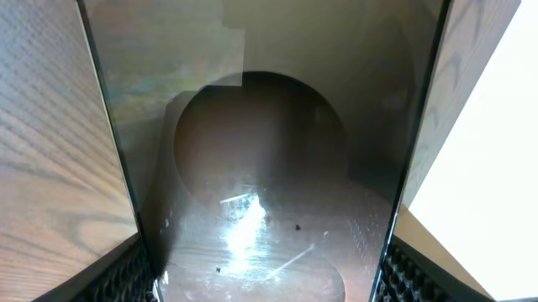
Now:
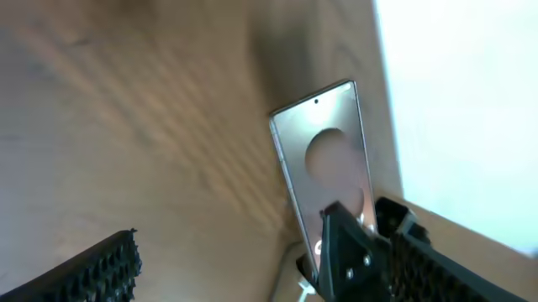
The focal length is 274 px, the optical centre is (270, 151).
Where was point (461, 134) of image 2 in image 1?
[505, 181]
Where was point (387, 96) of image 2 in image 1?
[456, 119]
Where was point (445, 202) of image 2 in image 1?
[447, 230]
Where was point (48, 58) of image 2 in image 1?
out of view
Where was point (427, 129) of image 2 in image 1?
[474, 163]
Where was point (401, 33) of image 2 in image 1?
[511, 69]
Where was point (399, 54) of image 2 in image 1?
[495, 86]
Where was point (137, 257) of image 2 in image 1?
on the gripper
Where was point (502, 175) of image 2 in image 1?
[520, 231]
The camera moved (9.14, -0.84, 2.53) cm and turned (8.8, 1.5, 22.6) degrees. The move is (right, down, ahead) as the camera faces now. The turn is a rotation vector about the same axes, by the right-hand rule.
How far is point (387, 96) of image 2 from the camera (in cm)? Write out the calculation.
Match in image 1: (456, 119)
Lens distortion: small
Corrected for the turn = (456, 119) rotated by (-8.8, -1.5, -22.6) degrees = (424, 96)
Disparity in x = 424 − 387 = 37 px
Pixels from centre = 424 − 270 = 154 px
Depth = (focal length × move right − pixels from centre × move ahead) ÷ disparity = (274 × 9.14 − 154 × 2.53) ÷ 37 = (2504.36 − 389.62) ÷ 37 = 2114.74 ÷ 37 = 57.2 cm
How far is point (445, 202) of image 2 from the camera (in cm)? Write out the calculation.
Match in image 1: (447, 230)
Lens distortion: small
Corrected for the turn = (447, 230) rotated by (-8.8, -1.5, -22.6) degrees = (469, 199)
Disparity in x = 469 − 445 = 24 px
Pixels from centre = 469 − 270 = 199 px
Depth = (focal length × move right − pixels from centre × move ahead) ÷ disparity = (274 × 9.14 − 199 × 2.53) ÷ 24 = (2504.36 − 503.47) ÷ 24 = 2000.89 ÷ 24 = 83.4 cm
